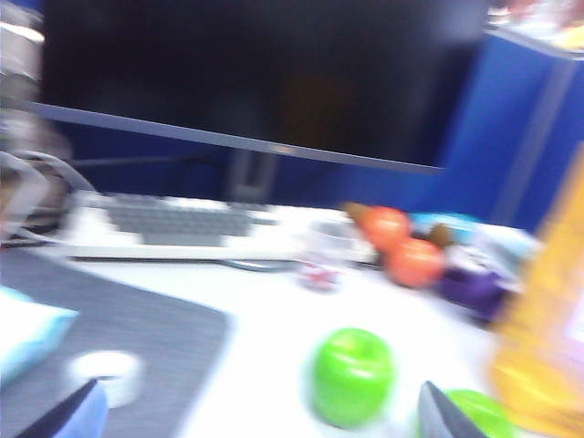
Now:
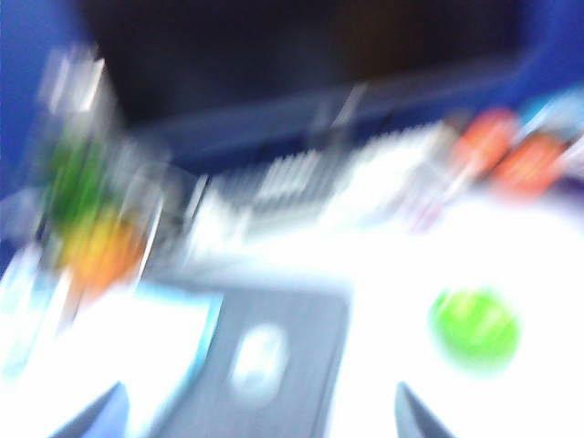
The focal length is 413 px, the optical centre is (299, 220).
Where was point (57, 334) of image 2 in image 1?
out of view
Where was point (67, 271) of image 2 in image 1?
out of view
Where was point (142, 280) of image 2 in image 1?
out of view
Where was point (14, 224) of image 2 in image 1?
out of view
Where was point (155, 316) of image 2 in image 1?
out of view
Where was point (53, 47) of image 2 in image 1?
out of view
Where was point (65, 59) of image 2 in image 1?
out of view
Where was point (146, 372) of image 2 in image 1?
out of view
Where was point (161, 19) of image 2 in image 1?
out of view
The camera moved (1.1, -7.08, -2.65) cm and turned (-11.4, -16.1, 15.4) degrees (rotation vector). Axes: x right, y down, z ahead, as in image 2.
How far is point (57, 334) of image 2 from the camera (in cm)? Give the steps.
Same point in image 1: out of view, so can't triangulate
Depth by eye ≈ 46.9 cm
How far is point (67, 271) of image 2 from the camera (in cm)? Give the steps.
Same point in image 1: out of view, so can't triangulate
Depth by eye ≈ 48.4 cm
